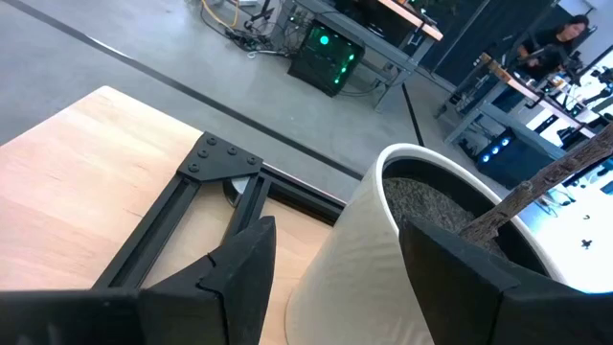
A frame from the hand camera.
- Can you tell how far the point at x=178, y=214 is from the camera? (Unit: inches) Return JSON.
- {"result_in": 9.0}
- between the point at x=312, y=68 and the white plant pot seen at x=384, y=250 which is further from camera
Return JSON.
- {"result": "point at x=312, y=68"}
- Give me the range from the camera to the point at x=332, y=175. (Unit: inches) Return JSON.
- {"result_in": 76.7}
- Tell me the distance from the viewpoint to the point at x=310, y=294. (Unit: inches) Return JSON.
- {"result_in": 7.4}
